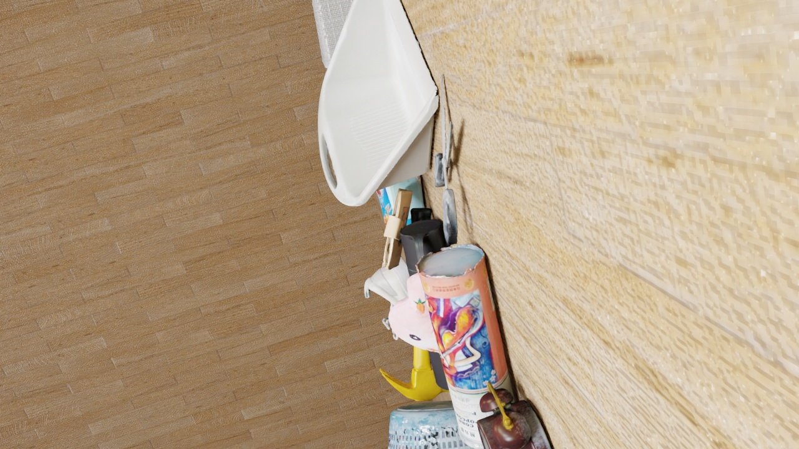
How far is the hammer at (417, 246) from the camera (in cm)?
87.6
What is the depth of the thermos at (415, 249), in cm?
80.4
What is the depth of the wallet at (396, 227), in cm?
82.4
